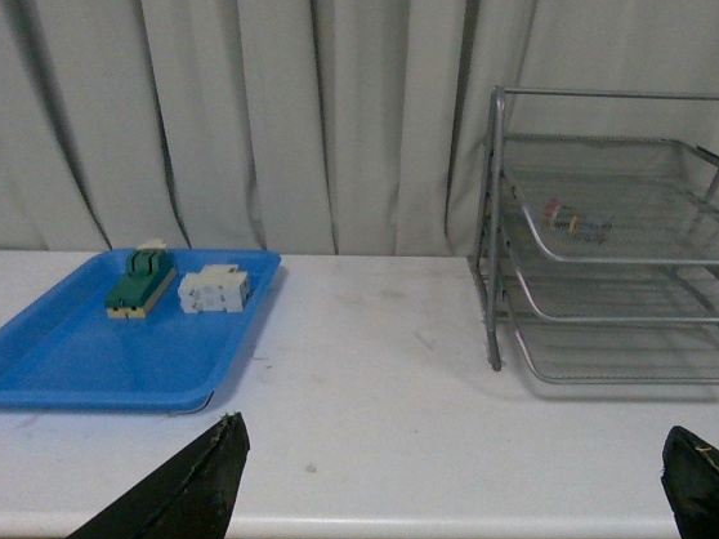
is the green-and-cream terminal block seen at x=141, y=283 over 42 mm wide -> Yes.
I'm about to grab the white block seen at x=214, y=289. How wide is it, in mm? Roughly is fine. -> roughly 82 mm
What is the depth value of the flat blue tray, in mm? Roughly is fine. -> The flat blue tray sits about 557 mm away.
